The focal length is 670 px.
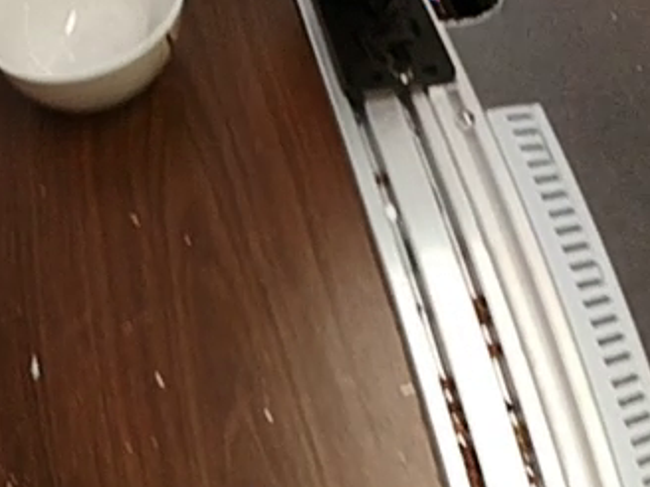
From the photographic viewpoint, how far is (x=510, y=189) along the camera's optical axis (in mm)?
367

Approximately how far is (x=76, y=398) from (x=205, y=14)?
9.90 inches

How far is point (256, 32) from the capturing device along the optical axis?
404mm

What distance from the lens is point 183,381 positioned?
310 millimetres

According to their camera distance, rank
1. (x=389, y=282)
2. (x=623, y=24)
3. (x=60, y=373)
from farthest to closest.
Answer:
1. (x=623, y=24)
2. (x=389, y=282)
3. (x=60, y=373)

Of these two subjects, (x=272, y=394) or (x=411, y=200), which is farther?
(x=411, y=200)

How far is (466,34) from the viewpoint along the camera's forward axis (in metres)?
0.413

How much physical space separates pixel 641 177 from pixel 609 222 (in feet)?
0.145

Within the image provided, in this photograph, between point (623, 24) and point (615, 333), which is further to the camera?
point (623, 24)

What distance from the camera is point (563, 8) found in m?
0.433

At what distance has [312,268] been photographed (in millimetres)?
340

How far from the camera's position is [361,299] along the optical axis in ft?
1.100

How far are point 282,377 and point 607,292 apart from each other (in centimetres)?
18.3

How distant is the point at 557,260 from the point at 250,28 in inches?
9.18

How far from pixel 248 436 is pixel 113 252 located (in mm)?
118

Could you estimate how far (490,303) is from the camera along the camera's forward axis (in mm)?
339

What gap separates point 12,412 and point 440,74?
304 millimetres

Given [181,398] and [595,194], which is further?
[595,194]

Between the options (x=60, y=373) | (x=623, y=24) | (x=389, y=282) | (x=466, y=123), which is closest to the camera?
(x=60, y=373)

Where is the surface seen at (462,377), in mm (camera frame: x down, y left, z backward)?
(66, -69, -322)

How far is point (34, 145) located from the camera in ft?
1.176

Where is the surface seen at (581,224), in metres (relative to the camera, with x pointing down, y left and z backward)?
(-0.011, -0.146, -0.361)

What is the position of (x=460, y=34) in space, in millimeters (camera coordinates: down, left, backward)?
(-135, -89, -413)
